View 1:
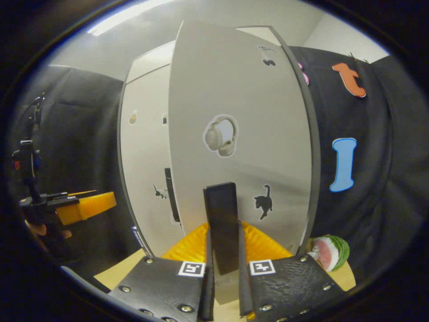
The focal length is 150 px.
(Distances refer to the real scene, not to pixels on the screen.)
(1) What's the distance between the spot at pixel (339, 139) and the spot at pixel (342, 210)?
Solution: 37.7 centimetres
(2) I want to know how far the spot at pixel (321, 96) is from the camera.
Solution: 43.8 centimetres
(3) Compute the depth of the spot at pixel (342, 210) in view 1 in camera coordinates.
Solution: 43.9 centimetres
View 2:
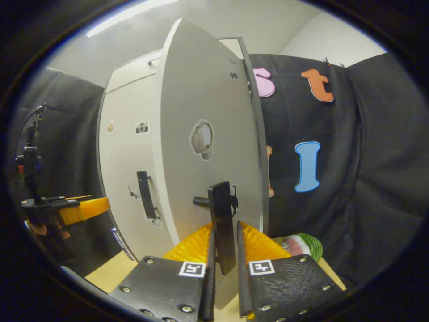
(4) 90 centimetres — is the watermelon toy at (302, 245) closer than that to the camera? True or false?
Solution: true
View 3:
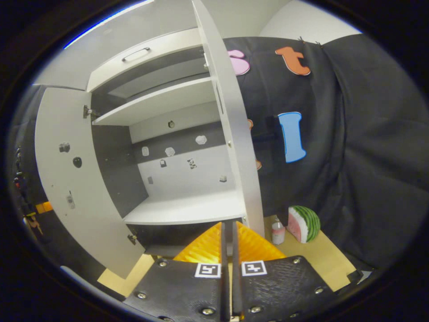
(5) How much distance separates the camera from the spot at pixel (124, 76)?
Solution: 35.7 centimetres
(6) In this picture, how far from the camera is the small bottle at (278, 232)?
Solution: 45.7 centimetres
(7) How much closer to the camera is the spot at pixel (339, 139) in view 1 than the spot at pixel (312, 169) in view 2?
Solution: 13.1 centimetres
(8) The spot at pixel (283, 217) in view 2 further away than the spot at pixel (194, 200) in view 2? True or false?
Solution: true
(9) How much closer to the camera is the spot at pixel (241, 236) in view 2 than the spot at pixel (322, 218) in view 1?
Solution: 39.3 centimetres
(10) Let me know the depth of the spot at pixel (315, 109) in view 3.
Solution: 52.6 centimetres
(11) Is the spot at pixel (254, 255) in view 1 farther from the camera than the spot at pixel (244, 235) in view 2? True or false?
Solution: false
